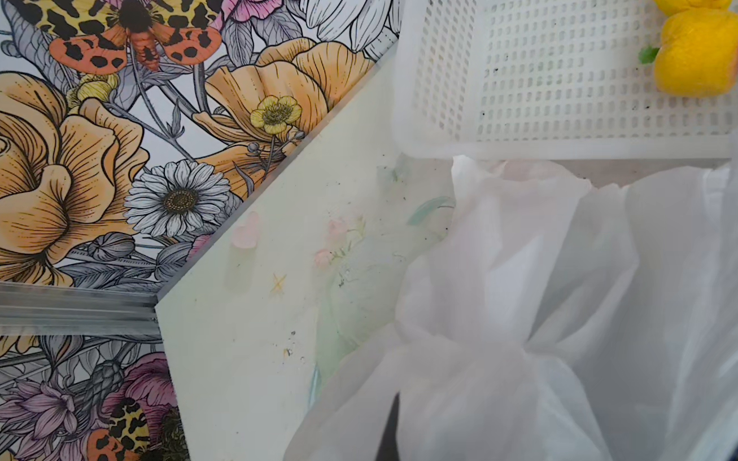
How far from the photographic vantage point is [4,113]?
38.0 cm

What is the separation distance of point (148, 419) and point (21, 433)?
13.0 cm

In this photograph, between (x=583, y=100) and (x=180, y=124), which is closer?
(x=583, y=100)

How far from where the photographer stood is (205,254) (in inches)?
23.78

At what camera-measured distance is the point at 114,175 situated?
47.5 cm

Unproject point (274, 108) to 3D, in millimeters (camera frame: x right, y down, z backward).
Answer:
(-119, -150, -501)

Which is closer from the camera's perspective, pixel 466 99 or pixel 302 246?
pixel 466 99

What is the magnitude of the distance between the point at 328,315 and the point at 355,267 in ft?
0.195

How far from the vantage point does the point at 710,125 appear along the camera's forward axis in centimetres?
28.0

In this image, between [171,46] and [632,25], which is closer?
[632,25]

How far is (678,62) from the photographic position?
10.18 inches

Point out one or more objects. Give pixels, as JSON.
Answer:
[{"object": "white perforated basket", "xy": [534, 148]}, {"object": "plastic bag", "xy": [504, 400]}]

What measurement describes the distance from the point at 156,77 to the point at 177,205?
7.15 inches

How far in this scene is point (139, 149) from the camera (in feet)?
1.521

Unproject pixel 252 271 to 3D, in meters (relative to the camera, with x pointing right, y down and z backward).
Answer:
(-0.149, 0.047, -0.529)

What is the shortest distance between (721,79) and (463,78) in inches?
8.69

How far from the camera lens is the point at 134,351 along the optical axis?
612 millimetres

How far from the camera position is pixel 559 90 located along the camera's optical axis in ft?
1.152
